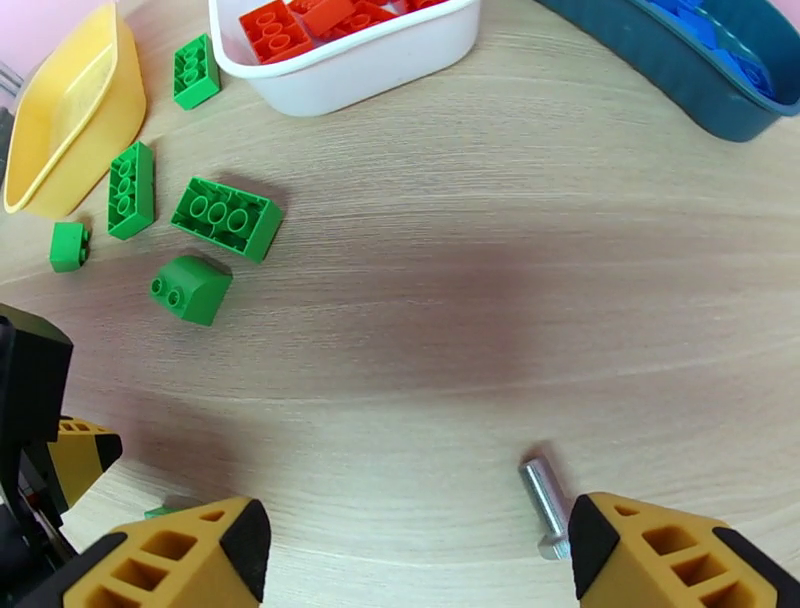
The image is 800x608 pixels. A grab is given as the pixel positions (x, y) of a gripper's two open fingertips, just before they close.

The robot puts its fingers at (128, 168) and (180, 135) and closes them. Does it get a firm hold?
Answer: No

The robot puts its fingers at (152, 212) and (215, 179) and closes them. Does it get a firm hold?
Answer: No

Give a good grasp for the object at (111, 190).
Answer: [[104, 209], [175, 177]]

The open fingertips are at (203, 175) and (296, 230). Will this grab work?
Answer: Yes

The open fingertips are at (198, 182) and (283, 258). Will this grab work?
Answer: Yes

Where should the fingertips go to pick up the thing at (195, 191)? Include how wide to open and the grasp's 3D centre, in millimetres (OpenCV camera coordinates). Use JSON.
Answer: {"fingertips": [[217, 264], [248, 183]], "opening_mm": 51, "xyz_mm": [-103, -53, 222]}

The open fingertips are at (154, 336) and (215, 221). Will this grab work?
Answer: No

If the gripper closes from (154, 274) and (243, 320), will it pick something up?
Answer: Yes

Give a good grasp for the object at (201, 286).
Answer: [[176, 250], [224, 332]]

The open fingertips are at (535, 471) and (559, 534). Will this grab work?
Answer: No

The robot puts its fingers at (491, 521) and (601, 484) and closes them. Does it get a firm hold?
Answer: Yes

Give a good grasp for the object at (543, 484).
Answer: [[511, 516], [583, 490]]

